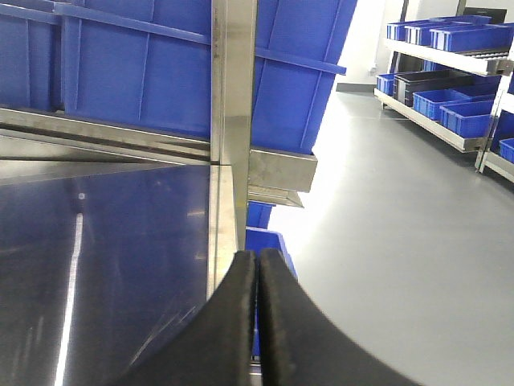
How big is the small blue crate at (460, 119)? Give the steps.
Physical span ~ 34.7 cm
Edge pixels: (441, 119), (489, 119)
Span in the image = 489 - 441 = 48 px
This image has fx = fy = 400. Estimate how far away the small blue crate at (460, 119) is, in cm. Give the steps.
Distance from the camera = focal length * physical span / span in the image = 400 * 34.7 / 48 = 289.2 cm
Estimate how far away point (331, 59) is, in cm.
69.7
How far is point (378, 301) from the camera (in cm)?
154.9
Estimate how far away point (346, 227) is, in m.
2.068
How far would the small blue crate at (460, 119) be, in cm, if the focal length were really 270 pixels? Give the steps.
Distance from the camera = focal length * physical span / span in the image = 270 * 34.7 / 48 = 195.2 cm
